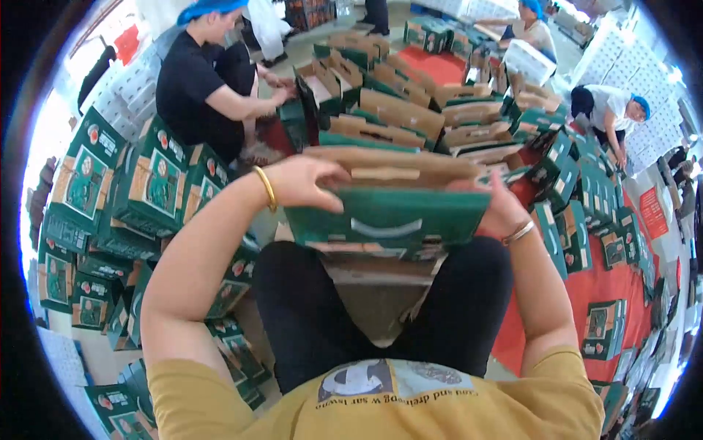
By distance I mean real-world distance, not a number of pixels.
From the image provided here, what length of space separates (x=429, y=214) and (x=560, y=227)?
0.88 m

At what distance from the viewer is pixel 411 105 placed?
0.77 m

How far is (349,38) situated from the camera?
2.770ft

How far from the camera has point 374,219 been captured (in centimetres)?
35.2

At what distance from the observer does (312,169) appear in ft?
0.94

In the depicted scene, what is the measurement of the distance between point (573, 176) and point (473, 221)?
36.86 inches

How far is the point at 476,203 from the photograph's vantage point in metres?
0.33

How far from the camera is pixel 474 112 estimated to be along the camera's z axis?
28.58 inches

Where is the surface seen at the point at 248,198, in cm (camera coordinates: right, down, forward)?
(-14.5, -3.1, 24.5)

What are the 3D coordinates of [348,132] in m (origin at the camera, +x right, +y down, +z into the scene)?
(-0.067, -0.299, 0.697)

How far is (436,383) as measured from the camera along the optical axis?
0.21m

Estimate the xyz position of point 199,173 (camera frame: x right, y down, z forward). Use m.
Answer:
(-0.562, -0.169, 0.585)

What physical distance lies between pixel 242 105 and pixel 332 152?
0.53 m

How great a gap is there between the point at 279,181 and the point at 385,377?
0.28 meters

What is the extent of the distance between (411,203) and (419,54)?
1.64m

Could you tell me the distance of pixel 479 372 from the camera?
374mm

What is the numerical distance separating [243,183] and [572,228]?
116.2 centimetres

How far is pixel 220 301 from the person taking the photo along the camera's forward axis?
53.4 cm
